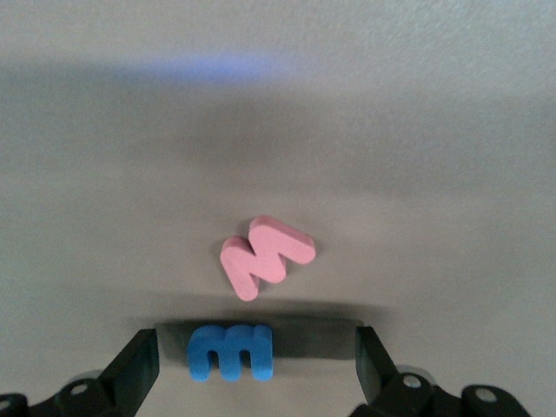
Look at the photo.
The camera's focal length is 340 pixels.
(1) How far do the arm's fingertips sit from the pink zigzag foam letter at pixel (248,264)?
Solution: It measures 5.5 centimetres.
